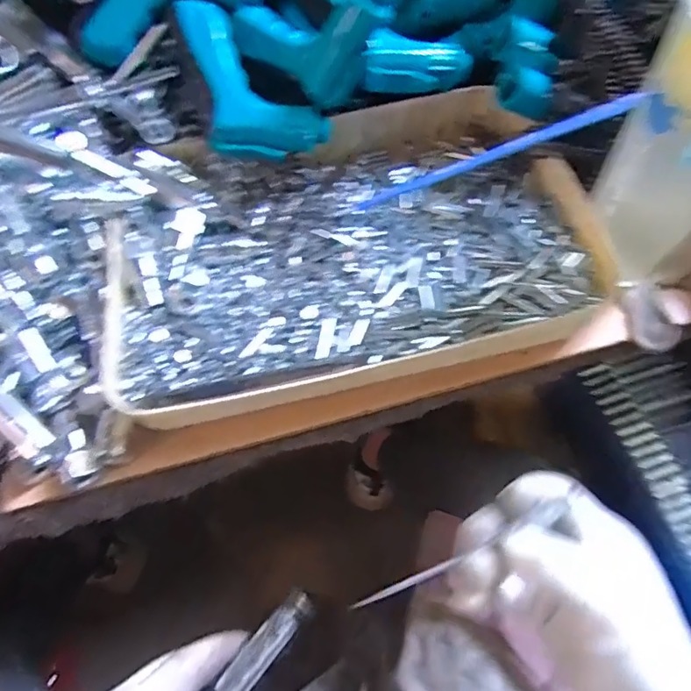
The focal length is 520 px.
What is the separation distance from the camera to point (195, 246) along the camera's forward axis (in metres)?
0.373

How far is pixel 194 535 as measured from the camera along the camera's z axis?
903mm

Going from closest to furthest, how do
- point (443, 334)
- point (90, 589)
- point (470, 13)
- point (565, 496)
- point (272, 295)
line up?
point (565, 496)
point (443, 334)
point (272, 295)
point (470, 13)
point (90, 589)

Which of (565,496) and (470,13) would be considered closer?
(565,496)

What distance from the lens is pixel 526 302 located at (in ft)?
1.100

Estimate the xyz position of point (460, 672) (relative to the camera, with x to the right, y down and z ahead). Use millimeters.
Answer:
(88, 250, 401)

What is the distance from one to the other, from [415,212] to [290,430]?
19.5cm

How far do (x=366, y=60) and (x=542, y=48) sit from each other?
12.4cm

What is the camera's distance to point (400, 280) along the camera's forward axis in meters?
0.346

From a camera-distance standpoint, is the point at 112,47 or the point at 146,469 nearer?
the point at 146,469

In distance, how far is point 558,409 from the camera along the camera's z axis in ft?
2.036

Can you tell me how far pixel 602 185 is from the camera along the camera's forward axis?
333 millimetres

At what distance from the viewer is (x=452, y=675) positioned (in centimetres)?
40.3

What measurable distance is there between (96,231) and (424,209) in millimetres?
240

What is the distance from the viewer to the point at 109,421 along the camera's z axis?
0.331 m

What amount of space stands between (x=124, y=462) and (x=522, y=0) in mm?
449

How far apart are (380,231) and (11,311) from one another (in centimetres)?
25.2

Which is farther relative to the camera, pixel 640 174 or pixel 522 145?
pixel 522 145

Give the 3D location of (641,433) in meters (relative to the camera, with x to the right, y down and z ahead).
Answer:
(0.309, 0.092, 0.546)

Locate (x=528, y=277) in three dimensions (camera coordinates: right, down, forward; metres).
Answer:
(0.120, -0.045, 0.344)

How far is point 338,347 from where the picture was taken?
320 mm

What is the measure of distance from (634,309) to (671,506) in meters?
0.282

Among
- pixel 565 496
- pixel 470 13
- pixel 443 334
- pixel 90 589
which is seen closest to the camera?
pixel 565 496
